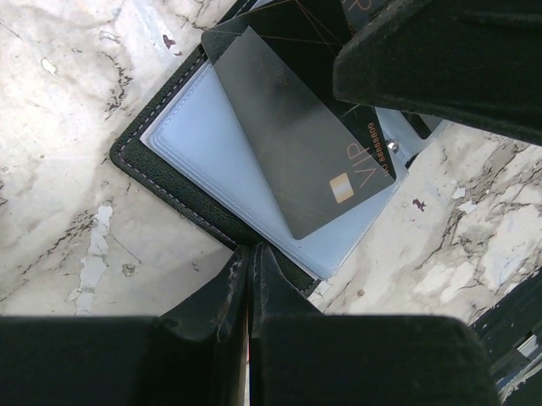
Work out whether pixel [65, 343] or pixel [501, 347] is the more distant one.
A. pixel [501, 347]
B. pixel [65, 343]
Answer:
A.
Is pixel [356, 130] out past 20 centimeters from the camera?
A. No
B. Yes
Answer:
A.
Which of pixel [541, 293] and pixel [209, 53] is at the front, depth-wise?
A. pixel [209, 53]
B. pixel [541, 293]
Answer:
A.
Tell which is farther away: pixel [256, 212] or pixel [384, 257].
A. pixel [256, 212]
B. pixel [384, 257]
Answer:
B.
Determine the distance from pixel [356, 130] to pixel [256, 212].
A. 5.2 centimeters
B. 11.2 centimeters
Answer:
A.
